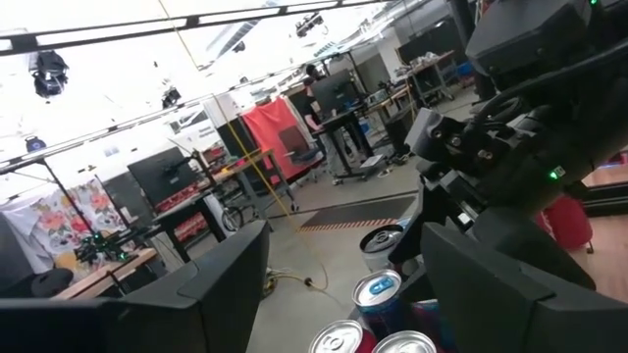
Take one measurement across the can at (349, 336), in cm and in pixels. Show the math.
True size ≈ 5.5 cm
Opposite edges: (316, 336), (373, 336)
Size in pixels = 373 - 316 = 57 px
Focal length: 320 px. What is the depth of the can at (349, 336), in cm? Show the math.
Depth = focal length × true size / size in pixels = 320 × 5.5 / 57 = 30.9 cm
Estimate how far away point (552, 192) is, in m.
0.209
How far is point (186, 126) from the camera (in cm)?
486.2
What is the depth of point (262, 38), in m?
5.067
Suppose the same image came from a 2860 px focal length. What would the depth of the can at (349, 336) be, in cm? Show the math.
Depth = focal length × true size / size in pixels = 2860 × 5.5 / 57 = 276.0 cm
